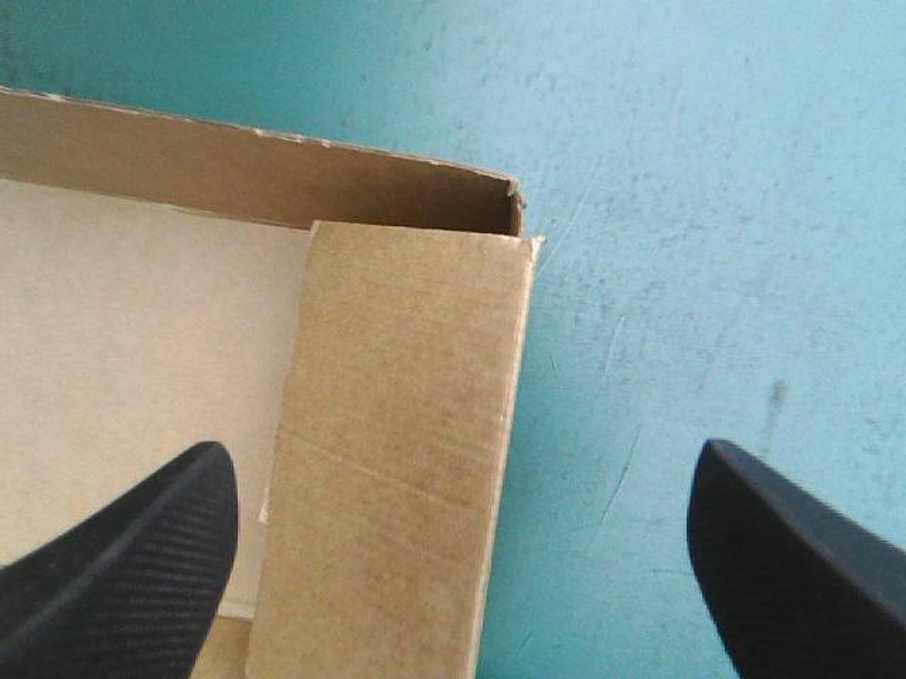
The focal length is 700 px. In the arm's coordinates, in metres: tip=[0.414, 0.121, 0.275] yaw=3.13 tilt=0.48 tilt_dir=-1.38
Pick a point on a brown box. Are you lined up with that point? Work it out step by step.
Brown box: at (159, 279)
Going straight down, the gripper lands at: (482, 448)
Error right in the picture ≈ -0.158 m
Error up in the picture ≈ 0.063 m
Picture right, in the arm's axes = (cos(yaw), sin(yaw)) = (cos(3.13), sin(3.13)) = (-1.000, 0.012)
Picture up, in the arm's axes = (-sin(yaw), cos(yaw)) = (-0.012, -1.000)
Move = error right × picture right + error up × picture up = -0.158 × (-1.000, 0.012) + 0.063 × (-0.012, -1.000) = (0.157, -0.065) m
Target = tip + move = (0.414, 0.121) + (0.157, -0.065) = (0.571, 0.056) m
Distance to move = √(0.157² + (-0.065)²) = 0.170 m
Lined up (within 0.02 m)? 0.170 ≥ 0.02, so no
